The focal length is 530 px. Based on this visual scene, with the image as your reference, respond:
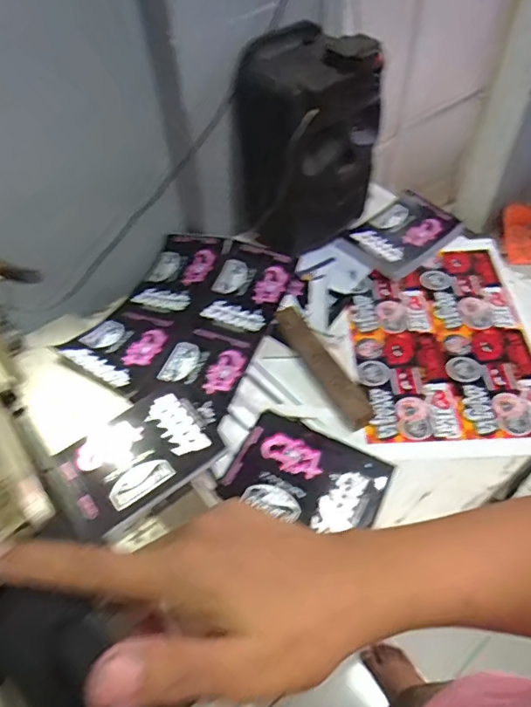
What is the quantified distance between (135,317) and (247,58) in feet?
1.598

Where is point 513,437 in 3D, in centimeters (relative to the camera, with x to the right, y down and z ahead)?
(38.0, 12.9, 80.9)

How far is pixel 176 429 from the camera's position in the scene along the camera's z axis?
2.503ft

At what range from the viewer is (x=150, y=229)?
110.0 cm

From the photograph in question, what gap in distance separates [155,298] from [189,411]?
0.312m

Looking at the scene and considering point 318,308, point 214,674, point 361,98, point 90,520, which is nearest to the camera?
point 214,674

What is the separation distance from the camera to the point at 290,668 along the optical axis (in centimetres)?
21.8

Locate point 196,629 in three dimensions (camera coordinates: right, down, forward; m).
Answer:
(-0.030, 0.118, 0.224)

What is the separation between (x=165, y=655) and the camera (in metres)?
0.196

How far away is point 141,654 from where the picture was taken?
7.58 inches

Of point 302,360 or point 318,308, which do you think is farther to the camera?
point 318,308

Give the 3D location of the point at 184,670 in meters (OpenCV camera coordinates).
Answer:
(-0.030, 0.119, 0.198)

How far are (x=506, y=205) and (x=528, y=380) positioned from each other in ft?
5.609

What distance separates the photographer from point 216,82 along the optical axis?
865 mm

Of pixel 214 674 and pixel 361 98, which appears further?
pixel 361 98

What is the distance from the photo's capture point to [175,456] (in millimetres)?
734

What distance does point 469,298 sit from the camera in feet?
3.238

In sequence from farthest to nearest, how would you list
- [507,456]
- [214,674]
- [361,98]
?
[361,98] > [507,456] > [214,674]

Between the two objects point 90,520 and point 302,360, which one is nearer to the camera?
point 90,520

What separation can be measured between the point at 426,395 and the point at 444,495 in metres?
0.175

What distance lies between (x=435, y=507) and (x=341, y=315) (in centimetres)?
38.4

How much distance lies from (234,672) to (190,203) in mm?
962

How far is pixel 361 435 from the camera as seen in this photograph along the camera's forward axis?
0.811 meters
